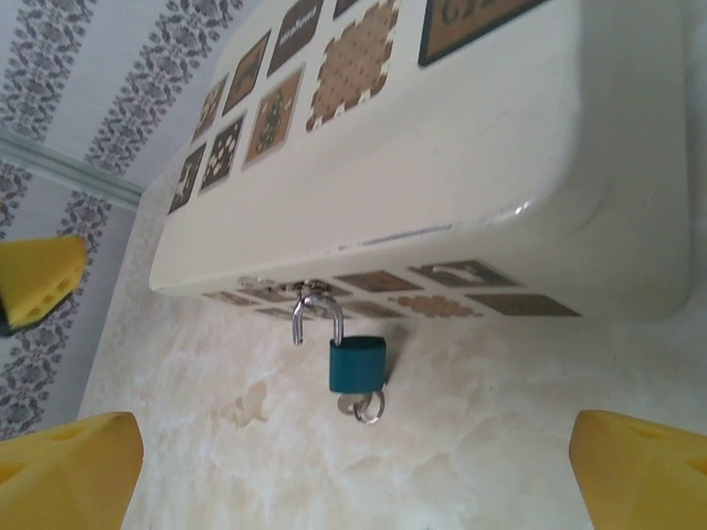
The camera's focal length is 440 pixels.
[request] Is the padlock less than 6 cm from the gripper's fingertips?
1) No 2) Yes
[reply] 1)
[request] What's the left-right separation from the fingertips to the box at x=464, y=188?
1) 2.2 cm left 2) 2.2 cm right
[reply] 2)
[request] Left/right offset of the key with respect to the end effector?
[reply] 0.4 cm right
